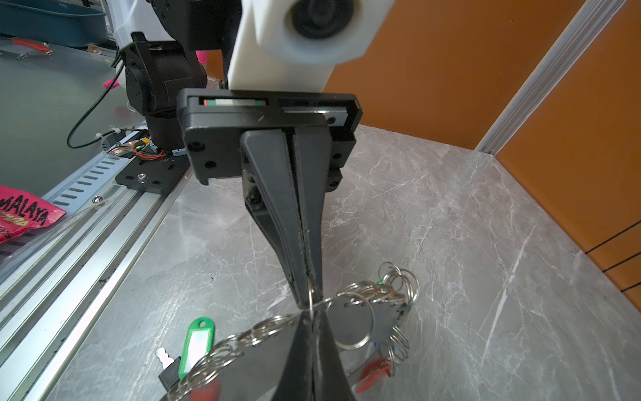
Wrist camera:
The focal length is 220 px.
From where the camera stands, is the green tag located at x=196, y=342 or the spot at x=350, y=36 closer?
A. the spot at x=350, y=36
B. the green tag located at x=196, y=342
A. the spot at x=350, y=36
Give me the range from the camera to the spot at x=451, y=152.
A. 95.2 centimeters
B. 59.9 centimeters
B. 59.9 centimeters
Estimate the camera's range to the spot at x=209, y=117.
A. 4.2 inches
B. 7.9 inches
A. 4.2 inches
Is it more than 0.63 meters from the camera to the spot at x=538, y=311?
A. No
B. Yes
A. No
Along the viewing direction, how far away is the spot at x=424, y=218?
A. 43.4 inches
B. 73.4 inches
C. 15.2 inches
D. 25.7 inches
C. 15.2 inches
